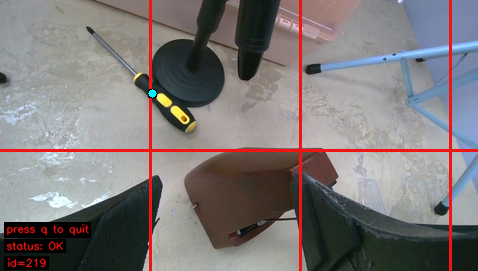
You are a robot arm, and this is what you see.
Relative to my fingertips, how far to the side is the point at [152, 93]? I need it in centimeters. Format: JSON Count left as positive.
{"left_cm": 11.1}

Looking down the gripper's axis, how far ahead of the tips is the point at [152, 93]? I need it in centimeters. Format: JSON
{"result_cm": 17.7}

